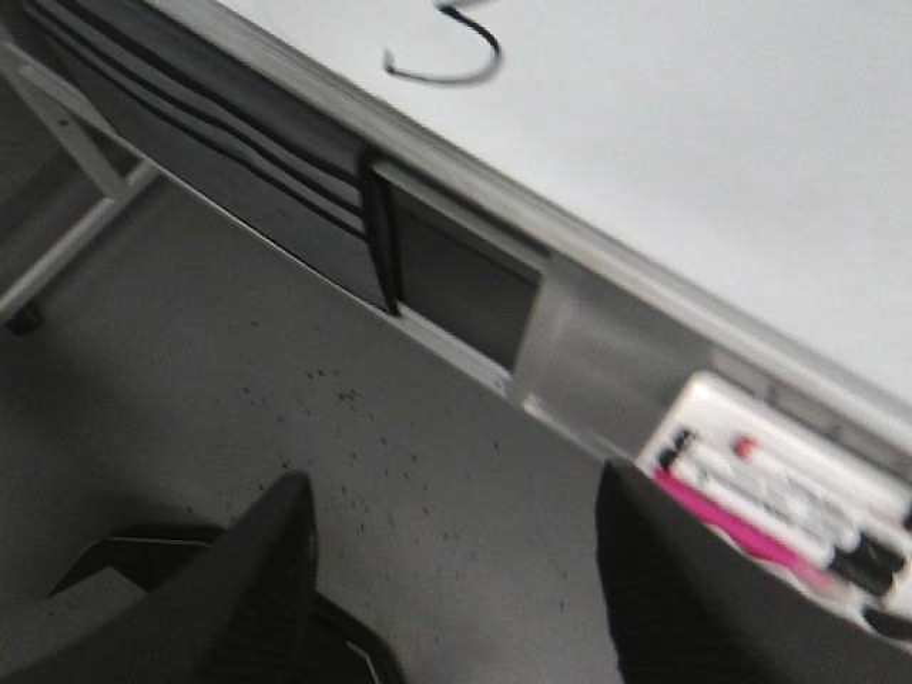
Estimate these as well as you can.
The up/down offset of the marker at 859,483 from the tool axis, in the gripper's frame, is 156 millimetres down.
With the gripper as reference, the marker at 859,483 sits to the right.
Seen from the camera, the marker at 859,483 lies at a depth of 405 millimetres.
